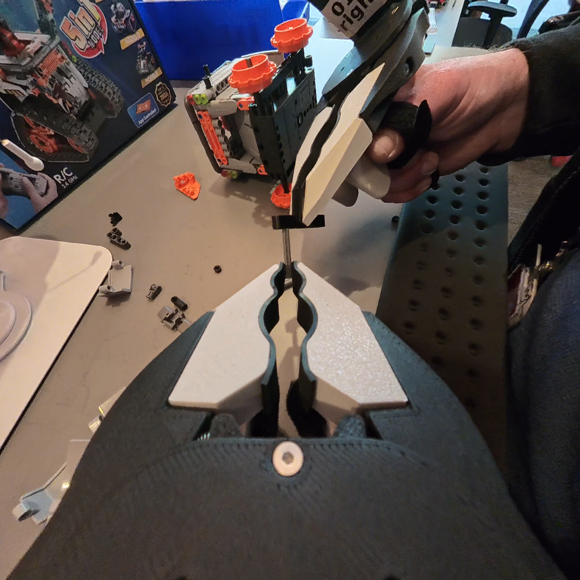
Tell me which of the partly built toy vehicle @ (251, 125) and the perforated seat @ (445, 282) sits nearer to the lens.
perforated seat
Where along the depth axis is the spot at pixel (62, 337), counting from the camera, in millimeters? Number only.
231
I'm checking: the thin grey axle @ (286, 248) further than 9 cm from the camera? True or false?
true
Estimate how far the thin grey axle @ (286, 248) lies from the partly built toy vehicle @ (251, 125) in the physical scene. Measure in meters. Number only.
0.168
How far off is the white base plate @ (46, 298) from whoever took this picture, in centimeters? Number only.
25.2
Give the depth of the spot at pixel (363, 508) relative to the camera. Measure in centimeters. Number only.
4.3
